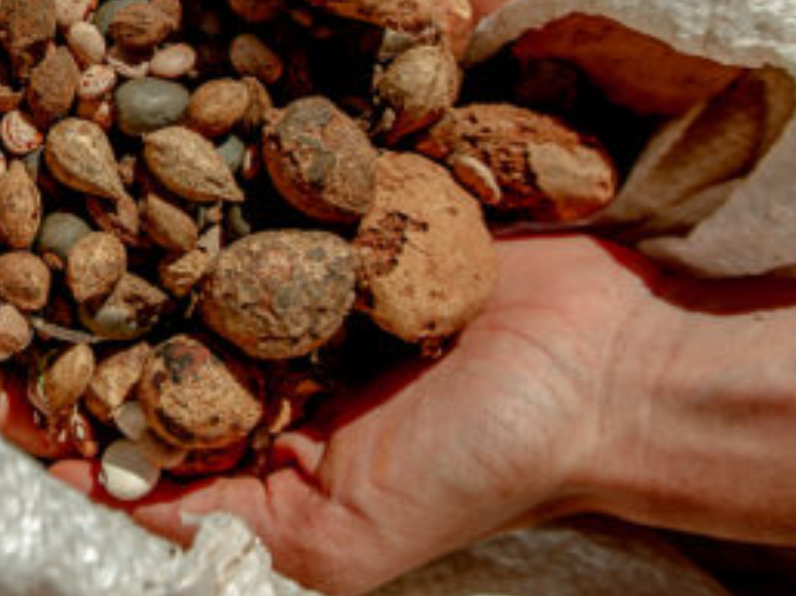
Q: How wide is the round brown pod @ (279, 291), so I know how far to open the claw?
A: 3.1 centimeters.
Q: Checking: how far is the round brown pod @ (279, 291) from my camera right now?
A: 42.6 centimeters.
